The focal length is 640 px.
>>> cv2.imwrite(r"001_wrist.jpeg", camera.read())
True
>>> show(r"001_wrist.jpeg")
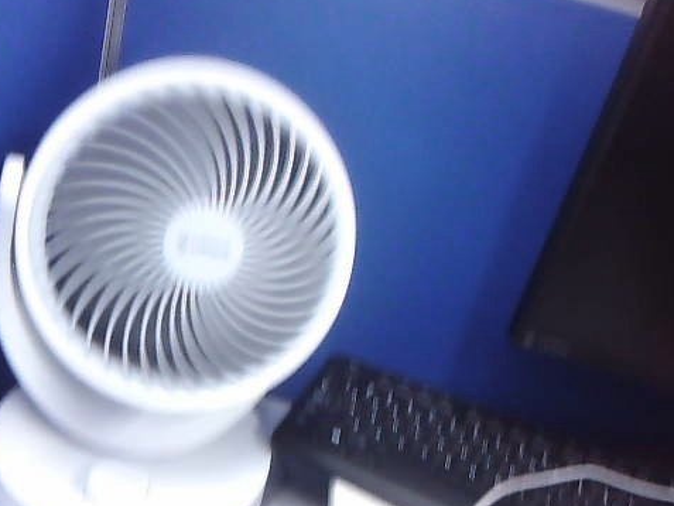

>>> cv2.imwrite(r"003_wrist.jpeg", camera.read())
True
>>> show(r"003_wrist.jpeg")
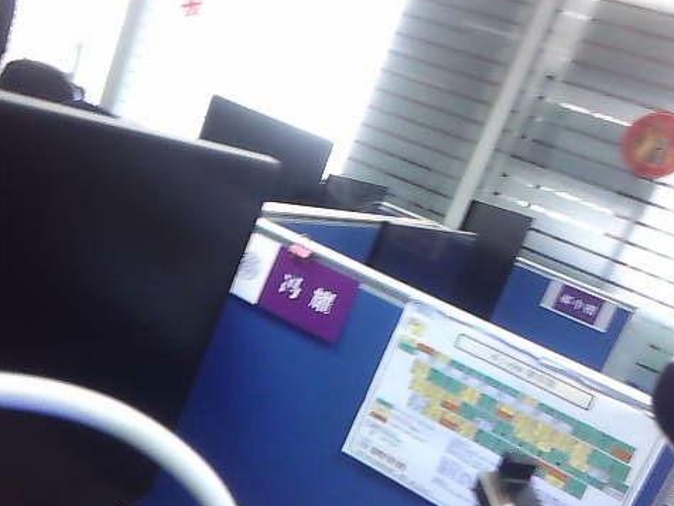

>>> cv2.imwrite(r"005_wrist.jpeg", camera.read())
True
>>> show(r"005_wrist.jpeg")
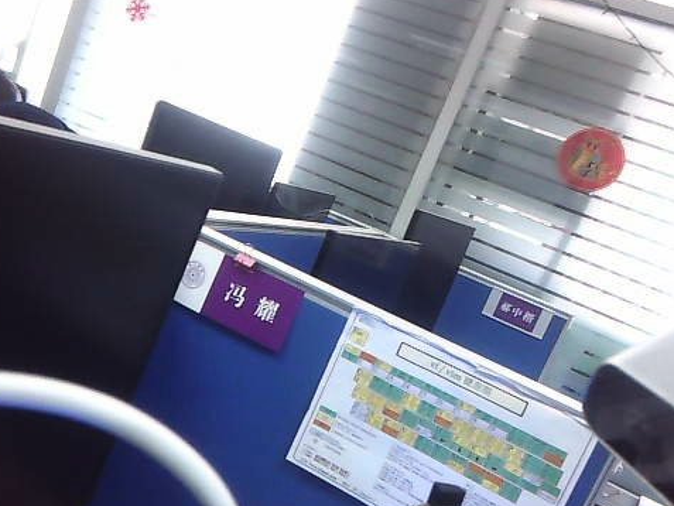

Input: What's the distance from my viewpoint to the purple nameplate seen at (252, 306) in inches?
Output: Maybe 30.8 inches.
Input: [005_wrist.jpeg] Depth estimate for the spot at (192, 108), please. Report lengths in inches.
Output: About 90.3 inches.
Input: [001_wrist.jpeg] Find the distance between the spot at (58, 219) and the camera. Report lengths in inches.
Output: Roughly 14.7 inches.
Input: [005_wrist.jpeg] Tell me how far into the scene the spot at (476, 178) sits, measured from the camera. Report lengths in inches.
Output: Somewhere near 76.7 inches.
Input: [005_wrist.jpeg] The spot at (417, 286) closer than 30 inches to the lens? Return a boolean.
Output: false
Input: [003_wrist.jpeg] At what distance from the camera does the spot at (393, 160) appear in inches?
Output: Roughly 81.9 inches.
